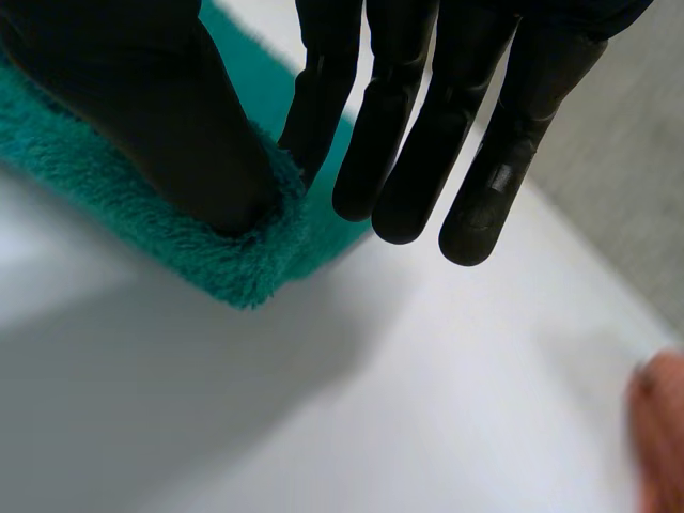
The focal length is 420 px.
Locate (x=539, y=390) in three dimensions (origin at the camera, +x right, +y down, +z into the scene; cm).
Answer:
(11.2, 7.7, 23.3)

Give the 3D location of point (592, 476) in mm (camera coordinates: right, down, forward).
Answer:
(129, 113, 211)

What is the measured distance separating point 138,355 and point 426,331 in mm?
133

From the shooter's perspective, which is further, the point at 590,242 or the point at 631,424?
the point at 590,242

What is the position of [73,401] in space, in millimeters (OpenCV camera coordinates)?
(-72, 41, 114)

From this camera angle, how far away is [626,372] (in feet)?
1.063

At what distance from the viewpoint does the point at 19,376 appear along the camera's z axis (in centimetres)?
11.1

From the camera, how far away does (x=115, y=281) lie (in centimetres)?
14.0

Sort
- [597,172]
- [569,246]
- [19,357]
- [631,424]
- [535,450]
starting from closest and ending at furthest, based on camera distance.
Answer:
1. [19,357]
2. [535,450]
3. [631,424]
4. [569,246]
5. [597,172]

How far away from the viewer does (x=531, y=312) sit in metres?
0.289

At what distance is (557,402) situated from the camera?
0.778ft

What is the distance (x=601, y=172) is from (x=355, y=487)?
603 millimetres

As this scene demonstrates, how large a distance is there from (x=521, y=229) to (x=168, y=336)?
1.140 ft

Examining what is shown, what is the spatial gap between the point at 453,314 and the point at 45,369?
0.187 metres

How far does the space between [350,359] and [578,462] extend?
14.0 centimetres

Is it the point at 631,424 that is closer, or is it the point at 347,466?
the point at 347,466

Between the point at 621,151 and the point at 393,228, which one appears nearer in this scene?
the point at 393,228

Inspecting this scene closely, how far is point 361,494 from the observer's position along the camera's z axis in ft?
0.457

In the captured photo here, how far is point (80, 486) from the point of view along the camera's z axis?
0.342ft

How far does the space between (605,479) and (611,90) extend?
52.3cm

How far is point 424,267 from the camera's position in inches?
9.66

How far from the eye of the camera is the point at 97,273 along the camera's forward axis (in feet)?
0.455

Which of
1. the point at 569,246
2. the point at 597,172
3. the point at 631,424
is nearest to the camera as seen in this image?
the point at 631,424
